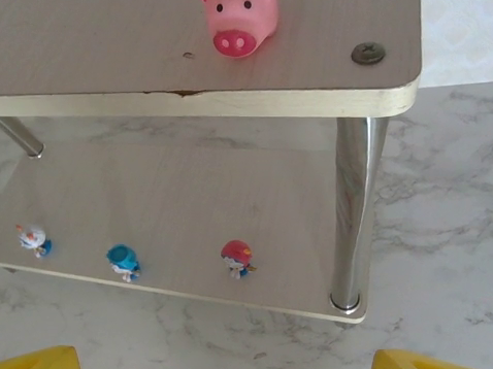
Q1. If a strip of tape covers one side edge of the picture far enough to hide the pink pig toy but not the dark screw at x=368, y=54, which edge is it on: right or left?
Options: right | left
A1. left

Q2. If the dark screw at x=368, y=54 and the pink pig toy swapped places, which way would the pink pig toy have to move across the image, left or right?
Options: right | left
A2. right

